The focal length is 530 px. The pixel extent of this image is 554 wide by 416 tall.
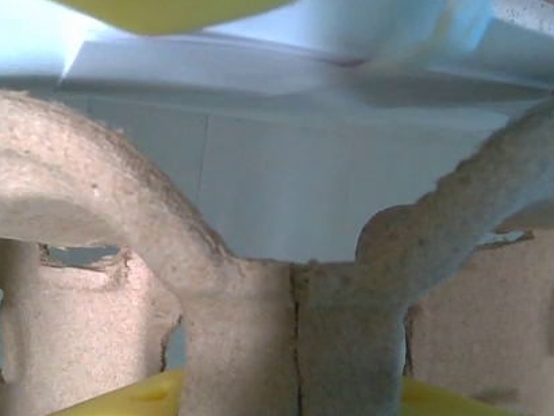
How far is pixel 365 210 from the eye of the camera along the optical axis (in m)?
0.298

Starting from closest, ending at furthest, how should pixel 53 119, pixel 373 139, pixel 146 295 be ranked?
pixel 53 119 < pixel 146 295 < pixel 373 139

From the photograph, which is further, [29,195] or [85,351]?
[85,351]

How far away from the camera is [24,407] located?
0.354 ft

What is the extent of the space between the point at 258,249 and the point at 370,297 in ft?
0.754

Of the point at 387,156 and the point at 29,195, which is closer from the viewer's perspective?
the point at 29,195

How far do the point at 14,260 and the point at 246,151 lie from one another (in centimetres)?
18.1

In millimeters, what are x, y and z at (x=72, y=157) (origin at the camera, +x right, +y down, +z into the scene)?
(-23, -6, 60)

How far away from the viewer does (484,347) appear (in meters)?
0.107

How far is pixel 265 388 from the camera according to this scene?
0.201ft

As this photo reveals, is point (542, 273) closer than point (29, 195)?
No

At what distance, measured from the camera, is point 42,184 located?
0.207ft

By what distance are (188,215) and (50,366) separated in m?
0.065

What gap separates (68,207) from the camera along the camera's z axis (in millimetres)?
68

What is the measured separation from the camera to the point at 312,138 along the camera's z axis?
282mm

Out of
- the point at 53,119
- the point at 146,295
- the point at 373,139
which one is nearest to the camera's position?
the point at 53,119

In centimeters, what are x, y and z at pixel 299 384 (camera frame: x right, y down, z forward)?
(0.3, 2.0, 6.1)

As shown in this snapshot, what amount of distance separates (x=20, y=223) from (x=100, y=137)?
2.4 centimetres

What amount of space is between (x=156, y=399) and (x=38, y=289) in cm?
3.8

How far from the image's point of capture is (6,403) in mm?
108

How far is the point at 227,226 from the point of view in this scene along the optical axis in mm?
283

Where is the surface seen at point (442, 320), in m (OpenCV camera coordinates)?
(0.032, 0.022, 0.103)
